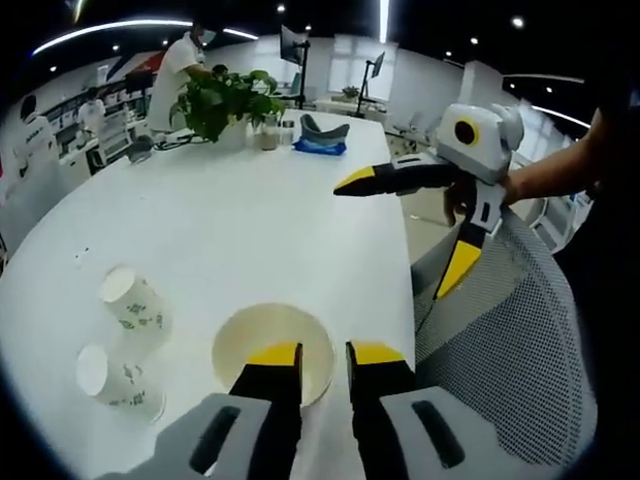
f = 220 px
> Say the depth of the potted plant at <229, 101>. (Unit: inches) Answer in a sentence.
The depth is 20.3 inches.
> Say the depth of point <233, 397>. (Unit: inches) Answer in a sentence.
The depth is 2.1 inches.
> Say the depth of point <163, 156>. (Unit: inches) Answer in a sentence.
The depth is 25.0 inches.
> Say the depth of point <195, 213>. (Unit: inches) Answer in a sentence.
The depth is 14.8 inches.
